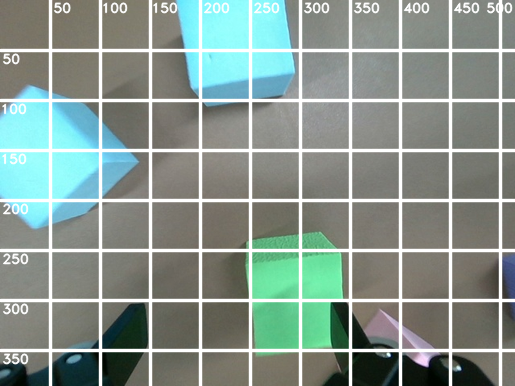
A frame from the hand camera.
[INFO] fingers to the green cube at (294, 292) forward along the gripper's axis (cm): 3
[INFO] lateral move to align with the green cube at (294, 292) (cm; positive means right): +3
